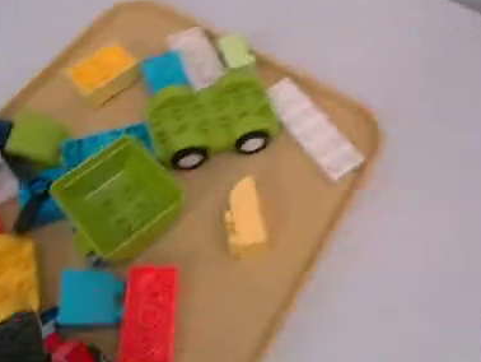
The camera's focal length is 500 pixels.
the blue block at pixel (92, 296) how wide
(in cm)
Approximately 4 cm.

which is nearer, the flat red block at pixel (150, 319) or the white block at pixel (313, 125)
The flat red block.

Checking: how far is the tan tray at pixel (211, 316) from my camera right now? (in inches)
Approximately 13 in.

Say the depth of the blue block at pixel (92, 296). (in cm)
Approximately 30 cm.

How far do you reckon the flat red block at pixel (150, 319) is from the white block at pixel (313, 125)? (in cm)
Approximately 19 cm.

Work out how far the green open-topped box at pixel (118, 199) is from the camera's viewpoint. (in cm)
Approximately 34 cm.

